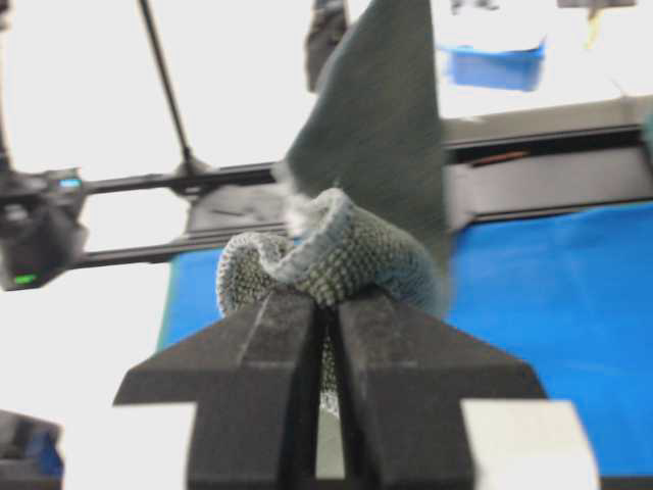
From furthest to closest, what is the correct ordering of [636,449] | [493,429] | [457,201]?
[457,201] > [636,449] > [493,429]

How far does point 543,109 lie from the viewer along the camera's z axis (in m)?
1.08

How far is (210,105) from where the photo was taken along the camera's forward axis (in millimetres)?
1212

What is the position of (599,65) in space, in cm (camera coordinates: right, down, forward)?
(48.4, -32.9, 115.6)

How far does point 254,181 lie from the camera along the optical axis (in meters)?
1.02

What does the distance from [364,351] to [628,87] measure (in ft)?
3.81

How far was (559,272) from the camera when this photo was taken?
0.81 metres

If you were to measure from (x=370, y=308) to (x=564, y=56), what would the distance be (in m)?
1.21

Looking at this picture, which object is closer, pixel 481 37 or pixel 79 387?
pixel 79 387

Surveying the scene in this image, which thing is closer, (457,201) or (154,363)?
(154,363)

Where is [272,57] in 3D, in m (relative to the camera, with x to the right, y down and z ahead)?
(-0.095, -0.376, 1.268)

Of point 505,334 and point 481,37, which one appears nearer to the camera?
point 505,334

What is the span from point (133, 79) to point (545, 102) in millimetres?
727

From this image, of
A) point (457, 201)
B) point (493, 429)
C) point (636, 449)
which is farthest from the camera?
point (457, 201)

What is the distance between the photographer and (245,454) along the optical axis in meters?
0.08

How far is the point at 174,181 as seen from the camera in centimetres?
103.0

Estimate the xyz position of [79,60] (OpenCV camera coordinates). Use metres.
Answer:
(-0.444, -0.353, 1.208)

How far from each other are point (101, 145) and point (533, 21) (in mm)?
783

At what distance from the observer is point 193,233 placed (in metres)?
0.95

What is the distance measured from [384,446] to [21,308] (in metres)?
0.90

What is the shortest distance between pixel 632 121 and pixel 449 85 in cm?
30.8

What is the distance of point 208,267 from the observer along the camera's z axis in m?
0.89

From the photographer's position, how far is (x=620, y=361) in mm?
715
